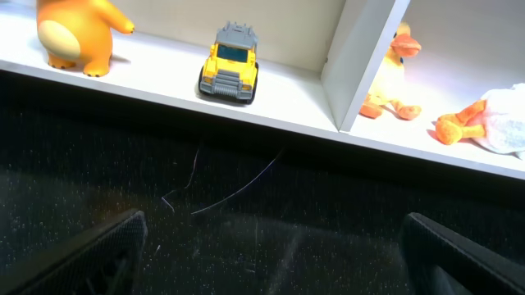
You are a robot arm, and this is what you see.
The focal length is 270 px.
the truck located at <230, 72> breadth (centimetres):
5
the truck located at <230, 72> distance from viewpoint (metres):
0.27
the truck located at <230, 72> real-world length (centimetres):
8
